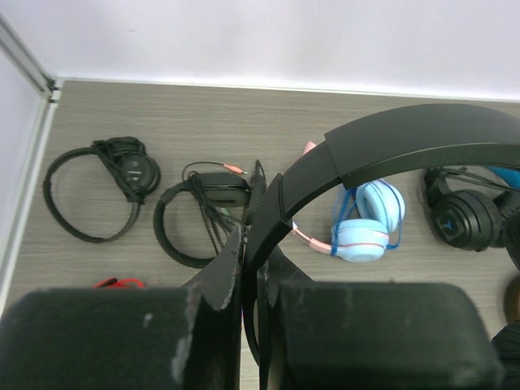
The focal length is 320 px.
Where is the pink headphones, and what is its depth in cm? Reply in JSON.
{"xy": [361, 239], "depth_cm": 47.6}
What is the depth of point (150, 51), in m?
0.570
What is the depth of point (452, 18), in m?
0.510
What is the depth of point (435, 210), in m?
0.541
